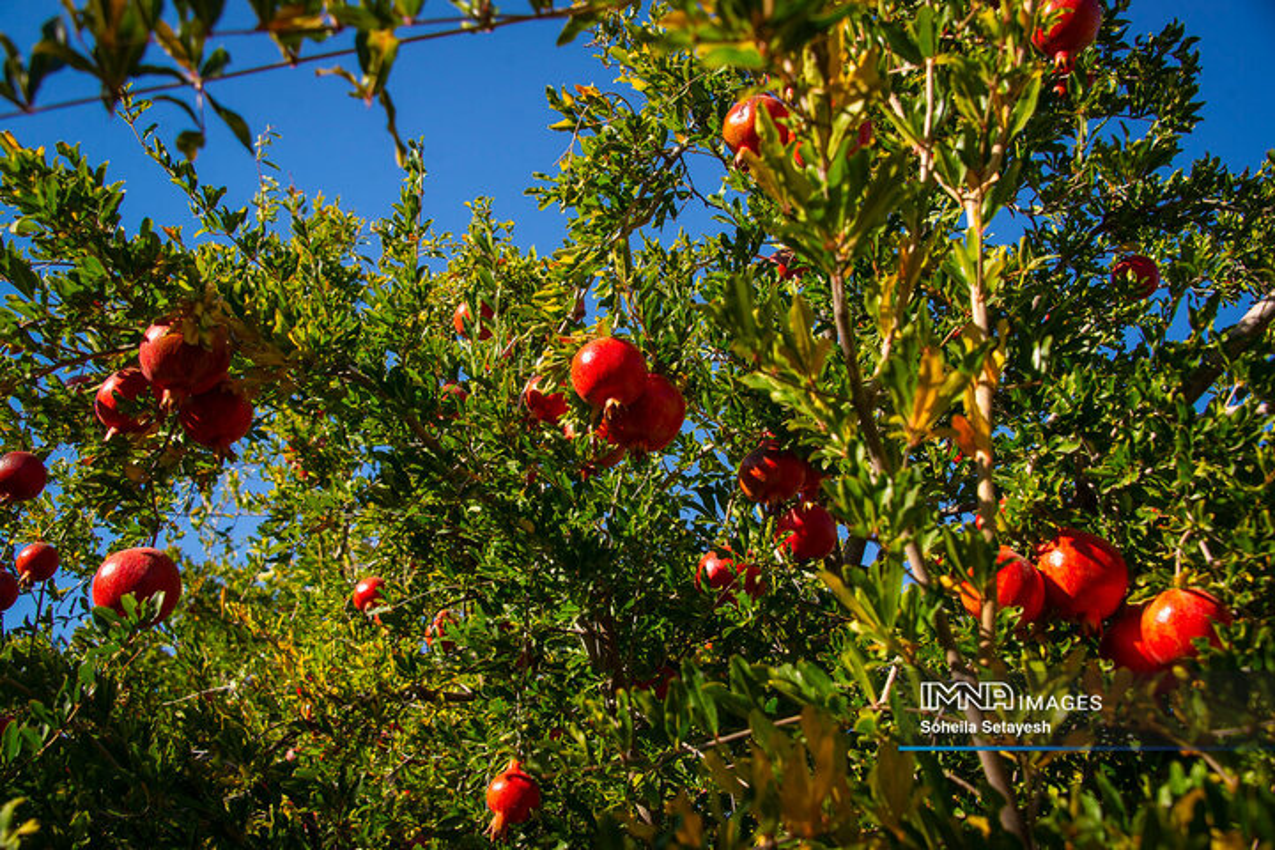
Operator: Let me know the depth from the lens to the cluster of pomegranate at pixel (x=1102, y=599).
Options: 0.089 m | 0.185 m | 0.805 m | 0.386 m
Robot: 0.805 m
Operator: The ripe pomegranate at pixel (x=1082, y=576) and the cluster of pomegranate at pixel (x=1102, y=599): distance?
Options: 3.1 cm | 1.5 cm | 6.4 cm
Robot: 3.1 cm
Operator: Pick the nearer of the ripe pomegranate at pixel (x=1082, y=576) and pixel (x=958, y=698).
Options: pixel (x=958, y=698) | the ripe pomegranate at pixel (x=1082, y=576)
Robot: pixel (x=958, y=698)
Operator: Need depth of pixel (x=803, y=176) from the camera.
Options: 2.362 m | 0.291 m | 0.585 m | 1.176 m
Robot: 0.585 m
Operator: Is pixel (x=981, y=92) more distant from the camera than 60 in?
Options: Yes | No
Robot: No
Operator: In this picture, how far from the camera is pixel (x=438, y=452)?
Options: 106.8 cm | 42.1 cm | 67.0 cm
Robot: 106.8 cm
